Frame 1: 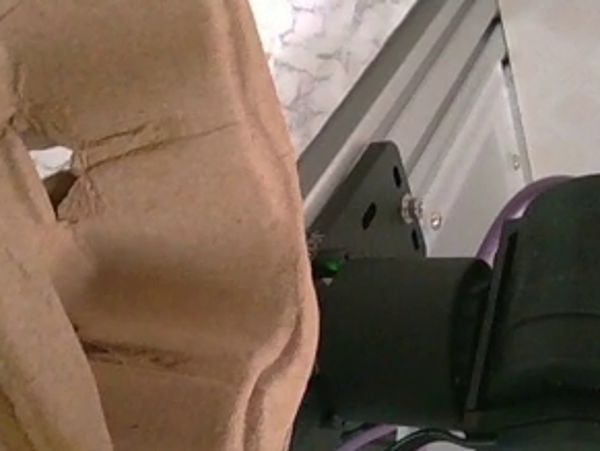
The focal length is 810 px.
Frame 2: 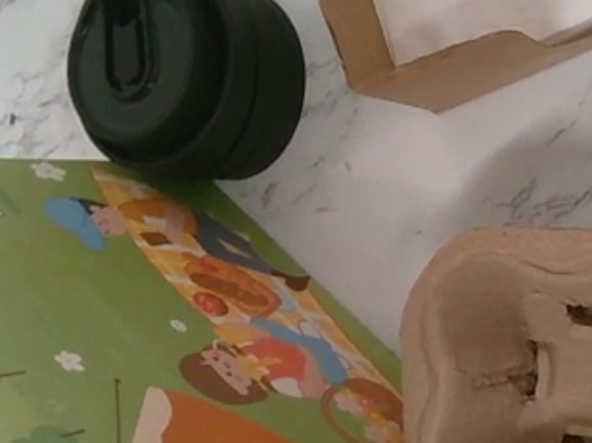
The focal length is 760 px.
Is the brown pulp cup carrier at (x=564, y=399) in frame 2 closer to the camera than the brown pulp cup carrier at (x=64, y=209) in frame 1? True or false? False.
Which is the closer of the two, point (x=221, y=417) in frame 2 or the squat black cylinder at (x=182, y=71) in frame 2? Point (x=221, y=417) in frame 2.
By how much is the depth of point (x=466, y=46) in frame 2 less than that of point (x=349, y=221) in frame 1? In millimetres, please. 97 mm.
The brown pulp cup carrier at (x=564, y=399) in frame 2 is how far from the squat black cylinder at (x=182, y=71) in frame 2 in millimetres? 193 mm.
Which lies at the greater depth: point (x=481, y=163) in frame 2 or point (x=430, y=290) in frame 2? Point (x=481, y=163) in frame 2.
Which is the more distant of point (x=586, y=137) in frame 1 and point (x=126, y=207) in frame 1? Point (x=586, y=137) in frame 1.
